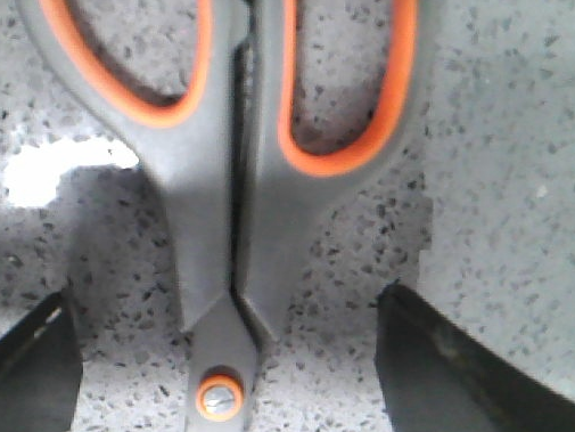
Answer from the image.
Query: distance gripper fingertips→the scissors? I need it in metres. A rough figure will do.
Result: 0.03
